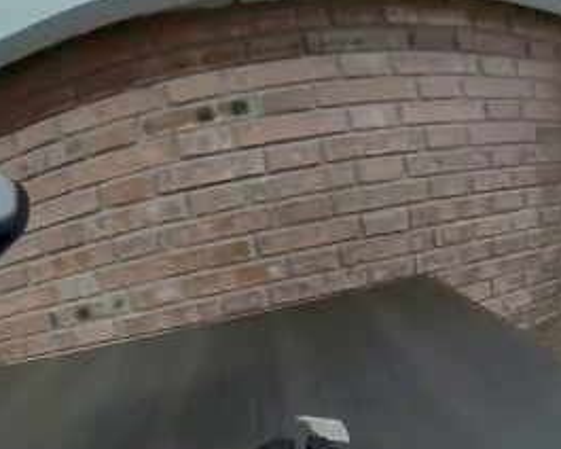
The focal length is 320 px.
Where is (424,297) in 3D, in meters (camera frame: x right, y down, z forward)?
(0.296, 0.144, 0.604)

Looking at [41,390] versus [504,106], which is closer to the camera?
[41,390]

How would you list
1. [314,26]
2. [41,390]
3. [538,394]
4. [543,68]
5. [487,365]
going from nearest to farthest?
[538,394]
[487,365]
[41,390]
[314,26]
[543,68]

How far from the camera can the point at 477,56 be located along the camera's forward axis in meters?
0.67

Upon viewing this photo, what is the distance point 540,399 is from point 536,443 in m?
0.07

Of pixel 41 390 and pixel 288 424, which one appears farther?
pixel 41 390

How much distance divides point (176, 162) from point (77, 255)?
303 millimetres

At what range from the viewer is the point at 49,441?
354 millimetres

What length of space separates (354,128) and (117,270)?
594mm

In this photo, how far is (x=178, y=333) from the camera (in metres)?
0.66

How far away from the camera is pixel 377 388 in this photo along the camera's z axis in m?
0.37

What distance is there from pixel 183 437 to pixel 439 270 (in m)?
0.67

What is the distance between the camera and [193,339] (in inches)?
24.18

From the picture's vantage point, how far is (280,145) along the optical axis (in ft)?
2.17

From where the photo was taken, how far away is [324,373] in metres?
0.43

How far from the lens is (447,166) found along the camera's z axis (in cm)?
69.8

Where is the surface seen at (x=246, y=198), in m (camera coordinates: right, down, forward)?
(-0.070, -0.056, 0.669)

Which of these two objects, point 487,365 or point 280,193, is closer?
point 487,365

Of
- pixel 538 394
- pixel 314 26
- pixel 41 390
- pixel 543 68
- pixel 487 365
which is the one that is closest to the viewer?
pixel 538 394

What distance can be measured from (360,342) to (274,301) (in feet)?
0.84

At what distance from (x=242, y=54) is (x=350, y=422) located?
2.221 ft

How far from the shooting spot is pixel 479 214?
0.72 m

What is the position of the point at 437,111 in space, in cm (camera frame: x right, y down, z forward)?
(35.1, -26.8, 68.1)
